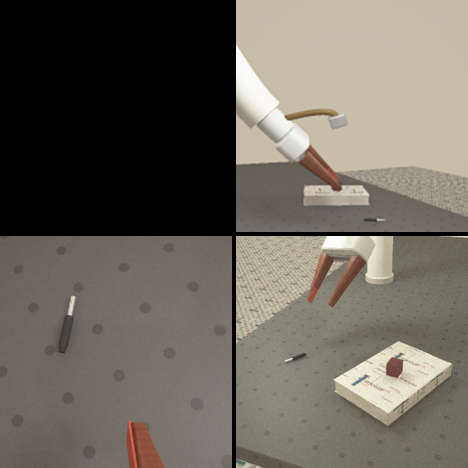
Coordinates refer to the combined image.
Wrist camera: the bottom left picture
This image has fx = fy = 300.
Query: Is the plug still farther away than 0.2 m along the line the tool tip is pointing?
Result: No.
